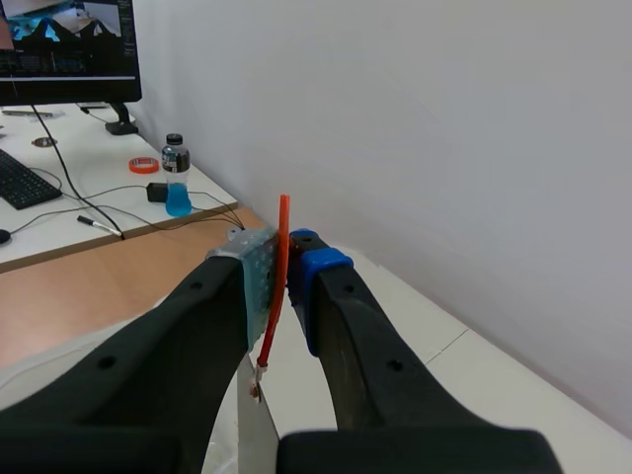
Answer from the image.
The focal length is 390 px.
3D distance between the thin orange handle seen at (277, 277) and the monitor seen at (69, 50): 1.362 m.
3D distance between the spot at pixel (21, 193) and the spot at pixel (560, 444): 1.283 m.
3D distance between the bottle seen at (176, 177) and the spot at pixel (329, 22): 0.549 m.
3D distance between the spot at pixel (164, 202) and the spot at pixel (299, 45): 0.582 m.
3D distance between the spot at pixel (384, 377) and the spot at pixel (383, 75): 0.716 m.
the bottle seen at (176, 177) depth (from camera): 1.019 m.
